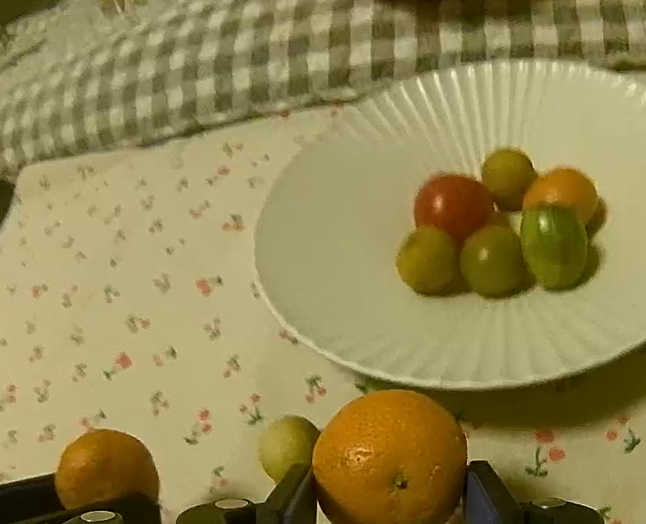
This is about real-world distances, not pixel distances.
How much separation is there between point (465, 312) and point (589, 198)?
0.07 metres

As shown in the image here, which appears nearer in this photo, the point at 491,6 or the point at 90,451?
the point at 90,451

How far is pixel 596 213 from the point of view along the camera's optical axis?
0.26 metres

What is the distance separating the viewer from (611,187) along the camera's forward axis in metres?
0.26

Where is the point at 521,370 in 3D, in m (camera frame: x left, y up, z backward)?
(-0.064, -0.035, -0.188)

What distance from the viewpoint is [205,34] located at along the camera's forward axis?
0.46 meters

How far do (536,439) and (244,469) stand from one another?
4.57 inches

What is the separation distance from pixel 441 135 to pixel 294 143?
122mm

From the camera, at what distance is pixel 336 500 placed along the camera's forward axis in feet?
0.40

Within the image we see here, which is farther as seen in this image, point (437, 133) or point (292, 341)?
point (437, 133)

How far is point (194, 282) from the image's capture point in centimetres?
34.1

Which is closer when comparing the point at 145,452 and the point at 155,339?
the point at 145,452

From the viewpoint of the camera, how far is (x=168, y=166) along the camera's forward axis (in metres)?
0.45

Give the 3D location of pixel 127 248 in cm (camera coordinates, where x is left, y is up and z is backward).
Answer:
(12.9, 1.1, -39.2)

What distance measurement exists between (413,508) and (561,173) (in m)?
0.18

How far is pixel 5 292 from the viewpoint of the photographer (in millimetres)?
417

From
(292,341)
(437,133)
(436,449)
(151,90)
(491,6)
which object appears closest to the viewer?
(436,449)

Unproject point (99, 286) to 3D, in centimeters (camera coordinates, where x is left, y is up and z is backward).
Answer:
(14.4, -1.3, -37.5)

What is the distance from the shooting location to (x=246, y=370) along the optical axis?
277mm

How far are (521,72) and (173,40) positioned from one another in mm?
294

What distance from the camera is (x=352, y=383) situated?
25.0cm

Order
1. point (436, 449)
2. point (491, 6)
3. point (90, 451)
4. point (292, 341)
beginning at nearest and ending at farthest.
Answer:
point (436, 449), point (90, 451), point (292, 341), point (491, 6)

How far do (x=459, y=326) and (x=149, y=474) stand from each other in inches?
5.07
